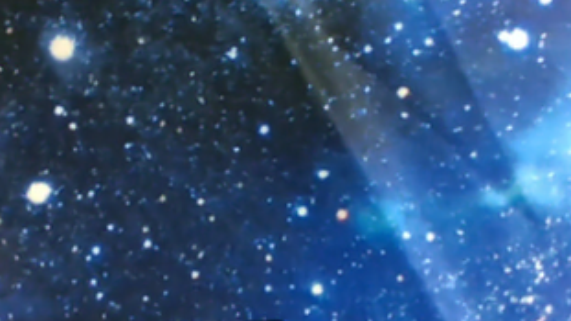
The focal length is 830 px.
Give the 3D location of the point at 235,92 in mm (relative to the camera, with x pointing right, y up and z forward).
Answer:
(-18, 25, 300)

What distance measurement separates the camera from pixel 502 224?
1.027 ft

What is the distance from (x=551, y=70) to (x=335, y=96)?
3.18 inches

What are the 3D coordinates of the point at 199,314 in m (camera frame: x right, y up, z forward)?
(-0.031, -0.056, 0.303)

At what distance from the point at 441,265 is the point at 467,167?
0.037 metres

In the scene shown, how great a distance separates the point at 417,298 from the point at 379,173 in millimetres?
48

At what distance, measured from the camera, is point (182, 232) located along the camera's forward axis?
0.300 meters

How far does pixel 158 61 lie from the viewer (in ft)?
0.973

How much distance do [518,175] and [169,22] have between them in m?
0.140

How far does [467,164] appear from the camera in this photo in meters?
0.311

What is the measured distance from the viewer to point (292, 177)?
304 millimetres

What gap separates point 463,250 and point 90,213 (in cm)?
13.7

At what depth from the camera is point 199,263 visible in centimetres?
30.2

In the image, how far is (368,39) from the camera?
0.999 ft

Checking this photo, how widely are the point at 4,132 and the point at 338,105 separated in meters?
0.121

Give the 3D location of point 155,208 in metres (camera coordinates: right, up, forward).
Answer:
(-0.047, -0.017, 0.299)

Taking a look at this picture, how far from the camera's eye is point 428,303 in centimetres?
31.1

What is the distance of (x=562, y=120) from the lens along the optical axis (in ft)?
1.031
